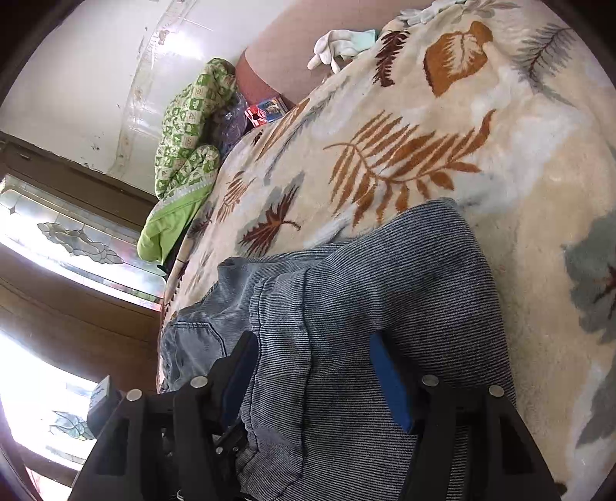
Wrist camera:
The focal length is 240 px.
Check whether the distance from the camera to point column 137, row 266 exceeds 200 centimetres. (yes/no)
no

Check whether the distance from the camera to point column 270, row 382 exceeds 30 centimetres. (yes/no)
no

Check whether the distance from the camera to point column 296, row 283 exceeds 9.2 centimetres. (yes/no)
yes

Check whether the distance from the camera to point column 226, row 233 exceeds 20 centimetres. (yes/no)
yes

